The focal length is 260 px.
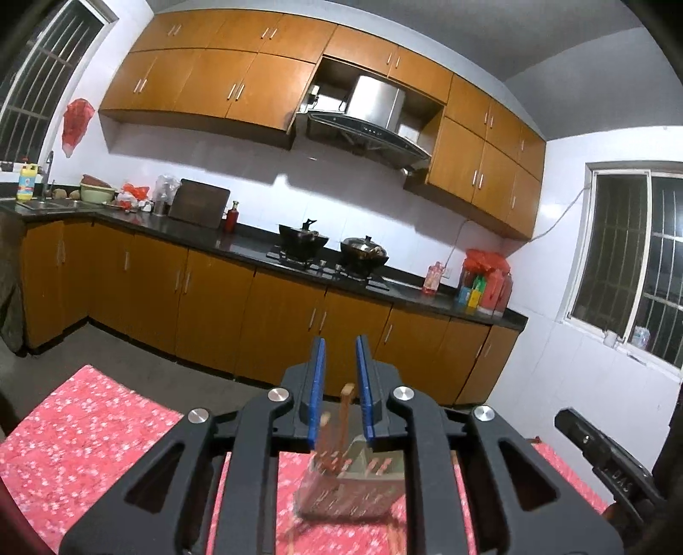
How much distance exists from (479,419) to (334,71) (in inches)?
78.02

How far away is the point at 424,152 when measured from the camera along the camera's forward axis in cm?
140.8

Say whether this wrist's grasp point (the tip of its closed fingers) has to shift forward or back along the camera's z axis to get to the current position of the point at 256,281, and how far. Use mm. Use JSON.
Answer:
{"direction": "forward", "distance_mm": 1148}

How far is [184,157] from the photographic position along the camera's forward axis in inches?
61.49

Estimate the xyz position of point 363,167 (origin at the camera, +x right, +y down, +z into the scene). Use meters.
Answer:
(0.166, -0.801, 1.805)

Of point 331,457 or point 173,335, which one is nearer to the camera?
point 331,457

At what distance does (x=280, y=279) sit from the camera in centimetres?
129.8

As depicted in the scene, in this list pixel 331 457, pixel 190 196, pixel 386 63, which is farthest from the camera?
pixel 190 196

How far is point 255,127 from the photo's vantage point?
1.351 m

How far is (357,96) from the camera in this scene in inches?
55.18

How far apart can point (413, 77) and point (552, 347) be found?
2089 mm

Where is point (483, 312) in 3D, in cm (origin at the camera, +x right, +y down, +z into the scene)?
(108.8, 26.6, 178.3)

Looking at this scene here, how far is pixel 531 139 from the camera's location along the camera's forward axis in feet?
5.212

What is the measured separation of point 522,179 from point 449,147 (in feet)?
2.472

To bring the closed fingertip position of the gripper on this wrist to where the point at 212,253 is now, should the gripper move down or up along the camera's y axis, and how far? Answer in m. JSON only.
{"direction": "up", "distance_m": 0.155}

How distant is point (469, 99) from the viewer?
4.738 feet

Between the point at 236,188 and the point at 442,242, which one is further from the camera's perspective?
the point at 442,242

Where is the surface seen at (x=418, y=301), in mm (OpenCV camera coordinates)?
(449, 141, 1481)

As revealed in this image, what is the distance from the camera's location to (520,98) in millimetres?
1474

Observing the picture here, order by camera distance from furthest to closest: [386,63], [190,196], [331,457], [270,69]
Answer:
1. [190,196]
2. [386,63]
3. [270,69]
4. [331,457]

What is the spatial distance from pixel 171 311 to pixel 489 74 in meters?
2.937

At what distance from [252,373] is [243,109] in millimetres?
1551

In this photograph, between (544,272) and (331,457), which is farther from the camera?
(544,272)

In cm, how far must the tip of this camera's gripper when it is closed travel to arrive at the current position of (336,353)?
136.7

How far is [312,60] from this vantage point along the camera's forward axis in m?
1.237

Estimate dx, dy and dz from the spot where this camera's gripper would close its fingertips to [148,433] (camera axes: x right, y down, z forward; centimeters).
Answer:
(-30.3, 21.2, 14.4)

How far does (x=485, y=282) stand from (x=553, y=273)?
1.887ft
